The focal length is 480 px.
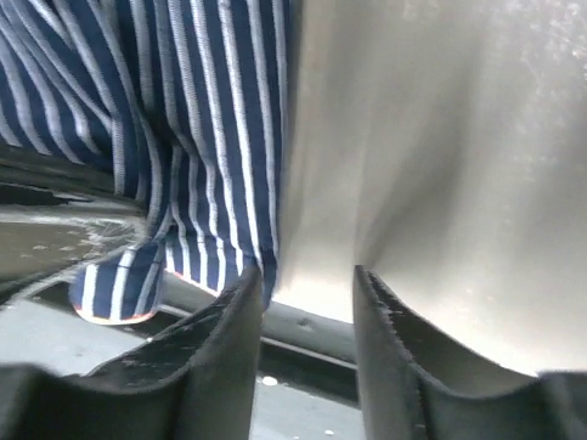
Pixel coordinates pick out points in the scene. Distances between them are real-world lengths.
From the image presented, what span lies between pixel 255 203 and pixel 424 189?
0.157 feet

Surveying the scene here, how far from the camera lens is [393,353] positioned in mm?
82

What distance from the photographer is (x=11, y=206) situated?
0.288 feet

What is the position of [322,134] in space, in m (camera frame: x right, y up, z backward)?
(0.008, 0.024, -0.132)

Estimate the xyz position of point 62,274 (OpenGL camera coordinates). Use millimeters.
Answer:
(-53, -12, -113)

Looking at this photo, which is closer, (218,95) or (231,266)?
(218,95)

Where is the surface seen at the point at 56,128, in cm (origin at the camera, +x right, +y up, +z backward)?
(-6.6, 2.6, -13.5)

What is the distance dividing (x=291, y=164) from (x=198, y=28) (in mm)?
45

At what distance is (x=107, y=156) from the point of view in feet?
0.438

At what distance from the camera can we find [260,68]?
0.120m

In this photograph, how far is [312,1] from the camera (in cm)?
11.5

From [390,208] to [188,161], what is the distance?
2.34 inches

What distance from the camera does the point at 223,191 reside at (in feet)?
0.451

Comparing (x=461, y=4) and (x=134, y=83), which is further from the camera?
(x=134, y=83)

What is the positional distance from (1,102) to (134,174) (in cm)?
4.8

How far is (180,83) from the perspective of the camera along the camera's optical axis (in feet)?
0.414

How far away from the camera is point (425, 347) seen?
85 mm

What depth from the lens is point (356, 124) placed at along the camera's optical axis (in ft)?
0.419

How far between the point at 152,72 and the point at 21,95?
39 mm

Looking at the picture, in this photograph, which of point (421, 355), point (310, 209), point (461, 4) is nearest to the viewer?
point (421, 355)

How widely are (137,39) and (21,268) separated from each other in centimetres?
6.3

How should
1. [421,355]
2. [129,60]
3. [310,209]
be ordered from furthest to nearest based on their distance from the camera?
[310,209] → [129,60] → [421,355]
